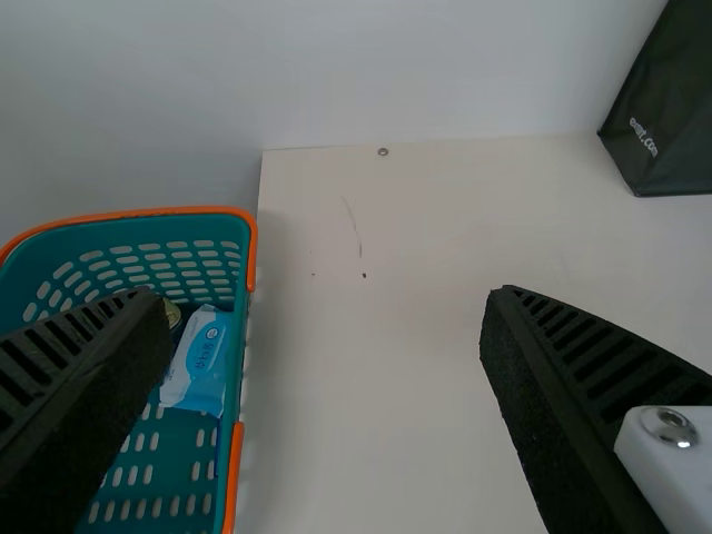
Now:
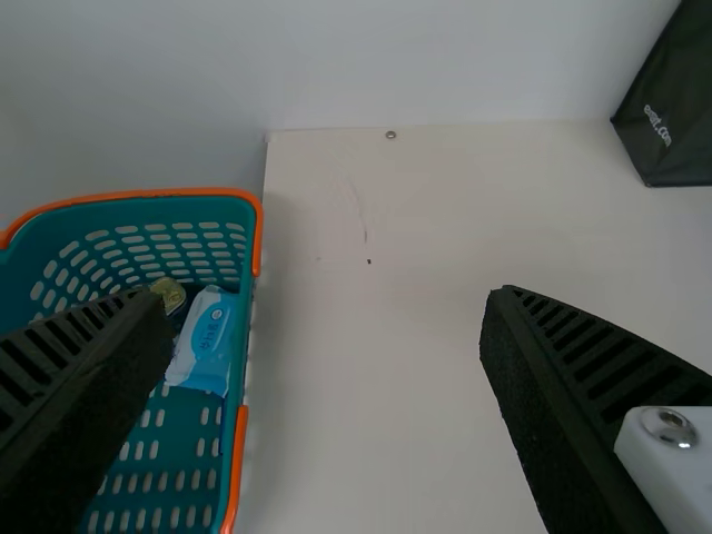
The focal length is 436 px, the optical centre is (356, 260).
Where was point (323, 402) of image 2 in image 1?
[320, 418]
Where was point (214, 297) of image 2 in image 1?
[209, 316]
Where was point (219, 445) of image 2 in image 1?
[215, 467]
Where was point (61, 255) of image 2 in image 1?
[55, 276]
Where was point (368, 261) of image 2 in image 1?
[363, 276]
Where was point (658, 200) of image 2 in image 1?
[648, 210]
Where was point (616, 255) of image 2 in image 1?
[610, 264]
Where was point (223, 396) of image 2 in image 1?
[218, 417]
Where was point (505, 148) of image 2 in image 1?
[496, 162]
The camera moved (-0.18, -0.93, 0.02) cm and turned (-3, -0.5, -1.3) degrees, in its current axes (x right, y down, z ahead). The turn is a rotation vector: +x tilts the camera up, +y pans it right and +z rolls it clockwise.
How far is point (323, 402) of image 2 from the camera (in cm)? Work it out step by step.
In image 1: (320, 418)
Lens distortion: small
Without the rotation = (320, 418) rotated by (3, 0.5, 1.3) degrees = (321, 392)
Parallax in y = 392 − 402 = -10 px
Pixels from centre = 392 − 260 = 132 px
Depth = (focal length × move down − pixels from centre × move ahead) / parallax = (436 × (-0.93) − 132 × 0.02) / (-10) = (-405.48 − 2.64) / (-10) = -408.12 / (-10) = 40.8 cm
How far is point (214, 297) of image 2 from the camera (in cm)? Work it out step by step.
In image 1: (209, 316)
Lens distortion: small
Without the rotation = (209, 316) rotated by (3, 0.5, 1.3) degrees = (213, 290)
Parallax in y = 290 − 297 = -7 px, too small to triangulate
Estimated depth ≈ 57.0 cm
